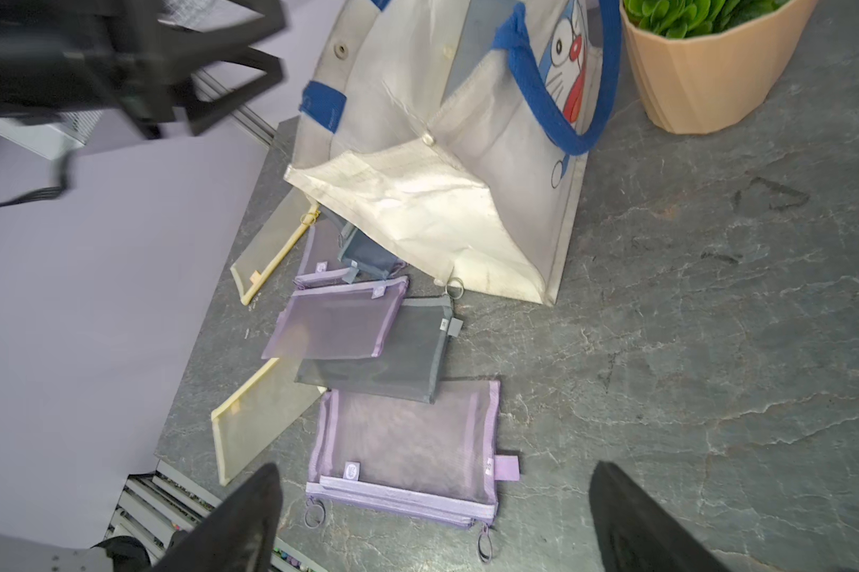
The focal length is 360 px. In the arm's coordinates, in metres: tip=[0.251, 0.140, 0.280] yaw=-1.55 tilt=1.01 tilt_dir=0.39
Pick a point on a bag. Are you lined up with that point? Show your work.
Bag: at (455, 175)
Where the gripper would land if lowered straight down: (591, 476)
Offset right in the picture: about -0.026 m
Offset up in the picture: about 0.165 m
Picture right, in the arm's axes = (cos(yaw), sin(yaw)) = (cos(-1.55), sin(-1.55)) = (0.021, -1.000)
Picture up, in the arm's axes = (-sin(yaw), cos(yaw)) = (1.000, 0.021)
Move = offset right * picture right + offset up * picture up = -0.026 * (0.021, -1.000) + 0.165 * (1.000, 0.021) = (0.164, 0.029) m
Goal = tip + move = (0.251, 0.140) + (0.164, 0.029) = (0.415, 0.169) m
Distance to move = sqrt(0.164^2 + 0.029^2) = 0.167 m
Lined up (within 0.02 m)? 0.167 >= 0.02, so no
